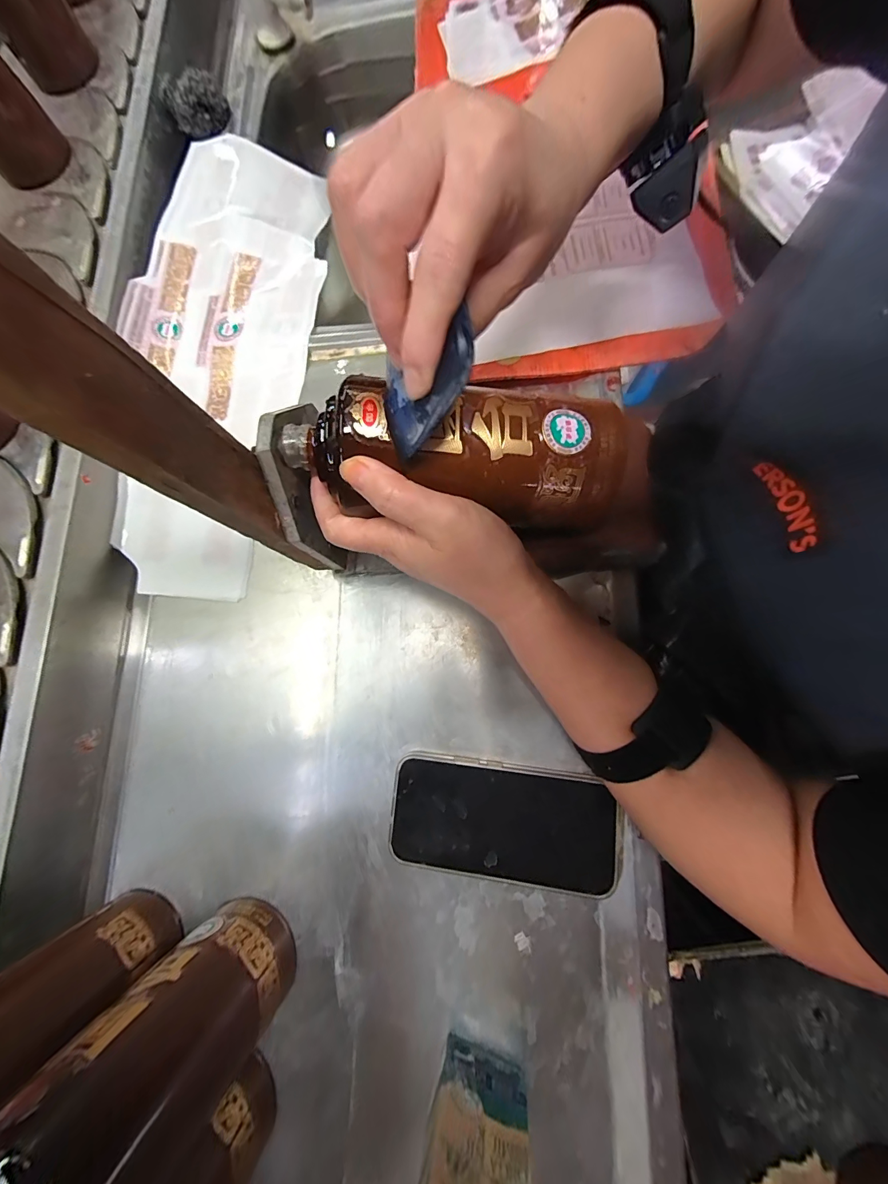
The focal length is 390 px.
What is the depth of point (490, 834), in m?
0.273
